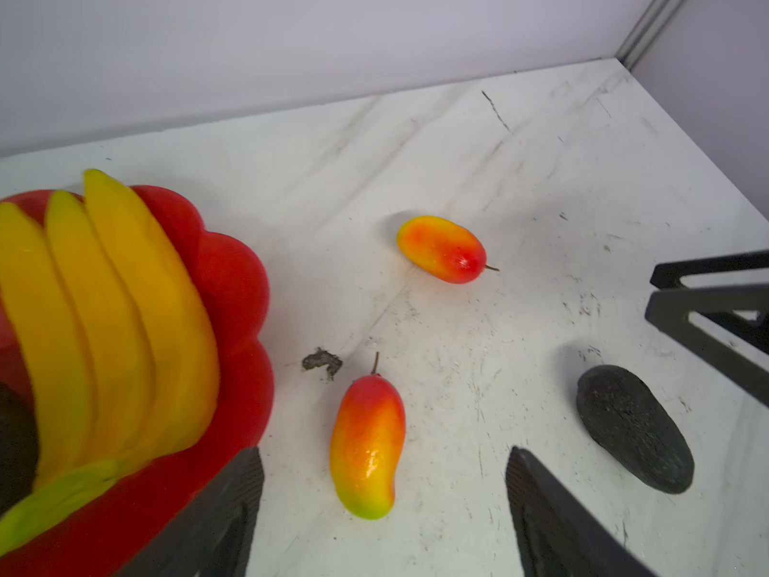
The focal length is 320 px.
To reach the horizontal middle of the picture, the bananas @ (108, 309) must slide right.
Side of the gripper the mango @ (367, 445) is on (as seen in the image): left
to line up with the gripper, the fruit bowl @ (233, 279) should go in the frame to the right.
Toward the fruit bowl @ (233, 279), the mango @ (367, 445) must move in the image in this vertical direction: up.
